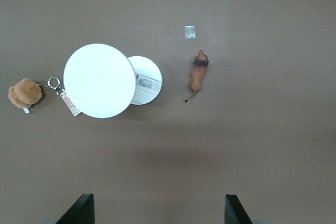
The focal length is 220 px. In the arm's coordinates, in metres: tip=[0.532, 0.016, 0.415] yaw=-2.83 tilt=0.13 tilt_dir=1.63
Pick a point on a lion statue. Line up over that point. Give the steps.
Lion statue: at (199, 74)
Going straight down, the gripper lands at: (175, 105)
Gap right in the picture ≈ 0.060 m
Gap up in the picture ≈ 0.079 m
Picture right, in the arm's axes = (cos(yaw), sin(yaw)) = (cos(-2.83), sin(-2.83)) = (-0.952, -0.307)
Picture up, in the arm's axes = (-sin(yaw), cos(yaw)) = (0.307, -0.952)
Move = gap right × picture right + gap up × picture up = 0.060 × (-0.952, -0.307) + 0.079 × (0.307, -0.952) = (-0.033, -0.094) m
Target = tip + move = (0.532, 0.016) + (-0.033, -0.094) = (0.499, -0.078) m
Length of the move = √((-0.033)² + (-0.094)²) = 0.100 m
Lined up to begin with (within 0.02 m)? 0.100 ≥ 0.02, so no
